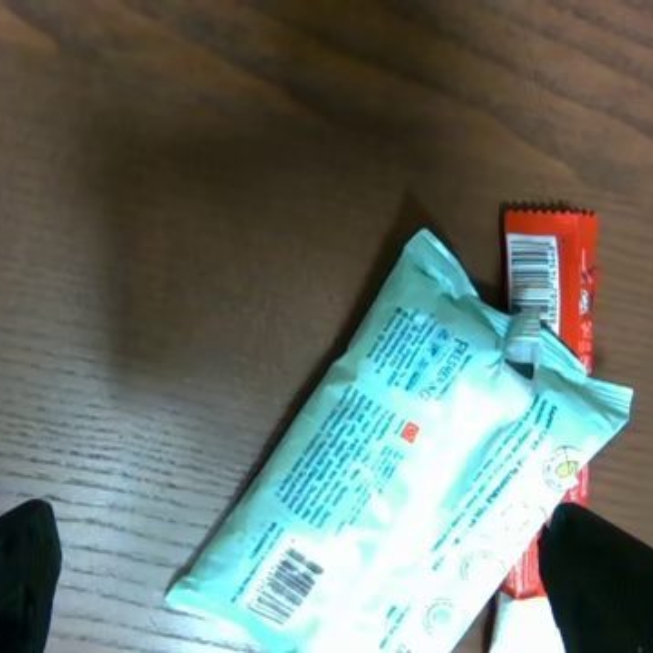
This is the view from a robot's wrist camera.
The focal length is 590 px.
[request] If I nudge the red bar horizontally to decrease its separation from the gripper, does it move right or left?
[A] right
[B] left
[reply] [B] left
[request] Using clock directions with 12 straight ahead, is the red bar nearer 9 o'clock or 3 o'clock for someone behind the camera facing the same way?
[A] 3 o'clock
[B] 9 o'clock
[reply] [A] 3 o'clock
